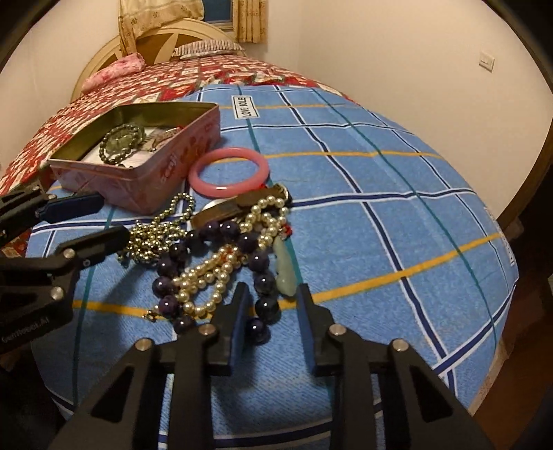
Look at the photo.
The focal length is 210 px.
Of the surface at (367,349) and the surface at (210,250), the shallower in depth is the surface at (367,349).
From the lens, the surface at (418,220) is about 16.4 cm away.
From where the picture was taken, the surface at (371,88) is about 111.6 cm away.
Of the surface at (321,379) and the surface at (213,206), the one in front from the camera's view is the surface at (321,379).
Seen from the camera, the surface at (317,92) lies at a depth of 35.5 cm.
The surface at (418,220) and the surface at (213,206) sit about 18.3 cm from each other.
